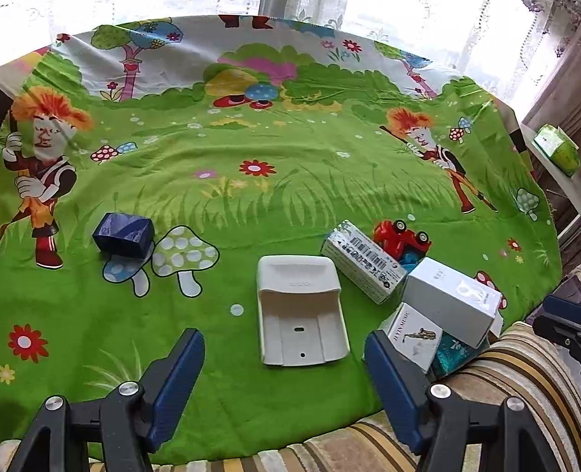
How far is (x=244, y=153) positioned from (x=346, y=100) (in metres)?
0.260

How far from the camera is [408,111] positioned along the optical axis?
0.497 m

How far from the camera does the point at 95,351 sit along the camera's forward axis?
0.154m

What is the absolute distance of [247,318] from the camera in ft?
0.675

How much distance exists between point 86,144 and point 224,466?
37.7 cm

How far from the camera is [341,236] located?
243 mm

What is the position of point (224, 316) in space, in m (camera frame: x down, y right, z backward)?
(0.060, -0.050, -0.203)

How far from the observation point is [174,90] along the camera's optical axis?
1.249 feet

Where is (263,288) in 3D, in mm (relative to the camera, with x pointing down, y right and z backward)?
(37, -19, -198)

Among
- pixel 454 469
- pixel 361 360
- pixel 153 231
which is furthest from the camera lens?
pixel 153 231

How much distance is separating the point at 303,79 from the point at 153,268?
1.411ft

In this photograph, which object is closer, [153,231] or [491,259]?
[153,231]

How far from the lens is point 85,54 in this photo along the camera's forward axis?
0.301 meters

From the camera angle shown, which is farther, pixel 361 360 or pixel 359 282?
pixel 359 282

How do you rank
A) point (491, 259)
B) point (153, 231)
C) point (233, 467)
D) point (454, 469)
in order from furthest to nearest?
point (491, 259) > point (153, 231) > point (233, 467) > point (454, 469)

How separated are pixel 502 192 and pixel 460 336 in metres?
0.353

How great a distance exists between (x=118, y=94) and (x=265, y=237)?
334 millimetres

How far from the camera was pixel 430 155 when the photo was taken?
44.4 centimetres

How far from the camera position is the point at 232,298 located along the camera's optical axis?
0.214 m

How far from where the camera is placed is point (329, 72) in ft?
1.595

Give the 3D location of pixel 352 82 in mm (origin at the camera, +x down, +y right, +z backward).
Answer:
(-307, 124, -494)

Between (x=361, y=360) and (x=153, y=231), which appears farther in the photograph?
(x=153, y=231)

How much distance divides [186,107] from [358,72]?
354 millimetres
